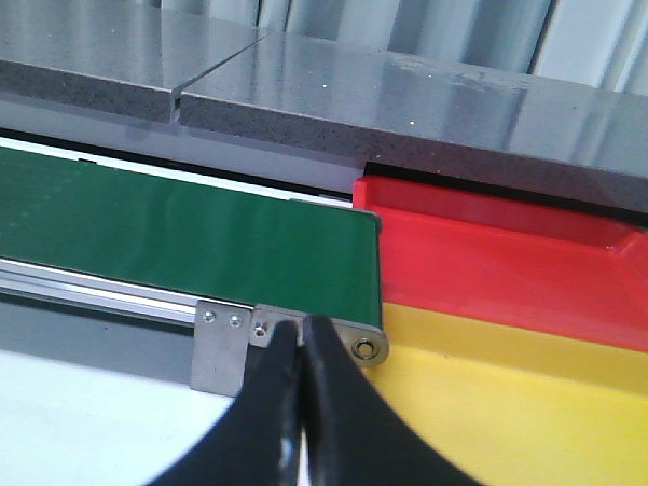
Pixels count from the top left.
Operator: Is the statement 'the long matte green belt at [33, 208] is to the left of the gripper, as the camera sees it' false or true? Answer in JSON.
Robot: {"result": "true"}
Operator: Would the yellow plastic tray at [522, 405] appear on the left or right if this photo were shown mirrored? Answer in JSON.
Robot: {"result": "left"}
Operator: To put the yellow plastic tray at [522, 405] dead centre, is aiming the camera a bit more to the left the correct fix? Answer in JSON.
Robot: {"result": "no"}
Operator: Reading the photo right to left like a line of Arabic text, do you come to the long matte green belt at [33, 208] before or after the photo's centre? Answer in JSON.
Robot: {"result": "after"}
